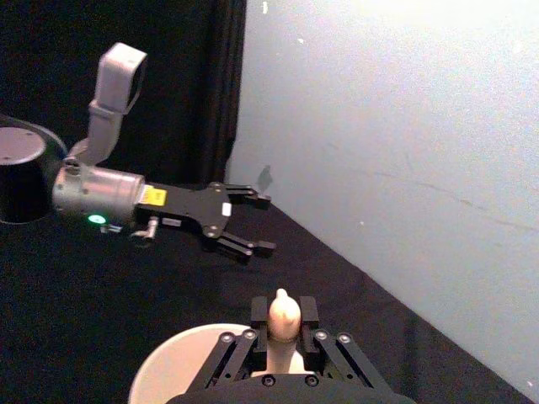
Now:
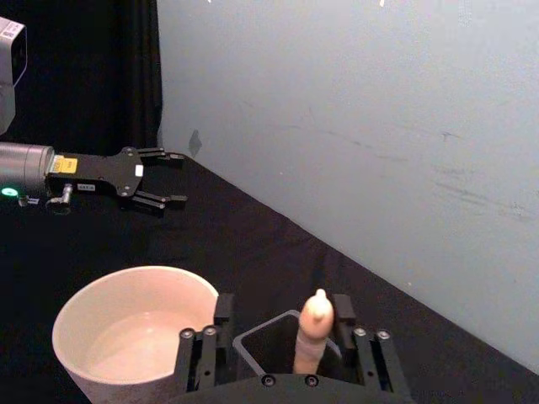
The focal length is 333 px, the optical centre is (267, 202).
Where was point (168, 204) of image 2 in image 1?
[255, 250]
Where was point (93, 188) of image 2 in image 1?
[178, 223]
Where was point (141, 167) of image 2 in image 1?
[228, 205]
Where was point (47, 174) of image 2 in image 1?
[136, 205]
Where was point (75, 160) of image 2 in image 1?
[164, 192]
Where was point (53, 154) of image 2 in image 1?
[143, 183]
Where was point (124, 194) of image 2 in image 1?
[210, 234]
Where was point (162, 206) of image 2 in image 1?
[249, 253]
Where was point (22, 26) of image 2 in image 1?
[143, 54]
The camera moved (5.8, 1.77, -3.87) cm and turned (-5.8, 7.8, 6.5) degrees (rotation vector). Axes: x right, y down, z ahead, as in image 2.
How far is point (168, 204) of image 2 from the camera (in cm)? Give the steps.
Same point in image 1: (255, 250)
Lens distortion: small
Corrected for the turn = (255, 250) rotated by (5.8, -7.8, -6.5) degrees = (213, 220)
Parallax in x = 213 − 168 = 45 px
Pixels from centre = 213 − 267 = -54 px
Depth = (focal length × move right − pixels from centre × move ahead) / parallax = (333 × 5.8 − (-54) × (-3.87)) / 45 = (1931.4 − 208.98) / 45 = 1722.42 / 45 = 38.3 cm
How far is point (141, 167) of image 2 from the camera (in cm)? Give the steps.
Same point in image 1: (228, 205)
Lens distortion: small
Corrected for the turn = (228, 205) rotated by (5.8, -7.8, -6.5) degrees = (180, 178)
Parallax in x = 180 − 141 = 39 px
Pixels from centre = 180 − 267 = -87 px
Depth = (focal length × move right − pixels from centre × move ahead) / parallax = (333 × 5.8 − (-87) × (-3.87)) / 39 = (1931.4 − 336.69) / 39 = 1594.71 / 39 = 40.9 cm
